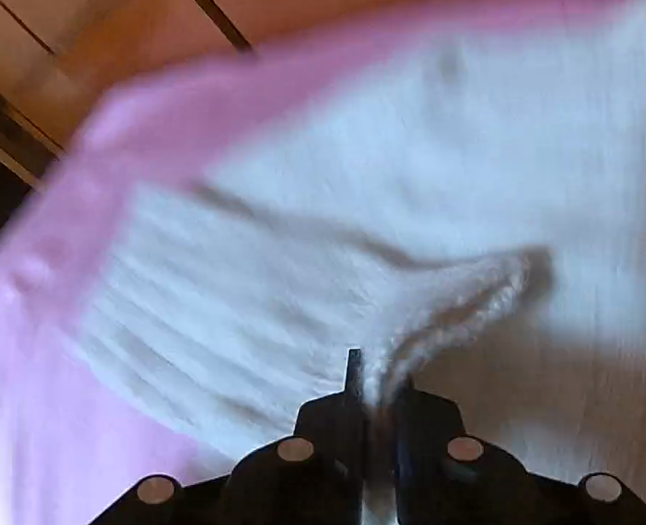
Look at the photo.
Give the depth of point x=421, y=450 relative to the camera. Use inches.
3.2 inches.
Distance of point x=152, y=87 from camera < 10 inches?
No.
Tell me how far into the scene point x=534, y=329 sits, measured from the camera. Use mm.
It's roughly 136 millimetres from the lens.
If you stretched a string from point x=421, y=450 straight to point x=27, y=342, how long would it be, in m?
~0.419 metres
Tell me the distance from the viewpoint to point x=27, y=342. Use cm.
Around 36.4 centimetres.
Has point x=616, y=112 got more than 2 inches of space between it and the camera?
Yes.
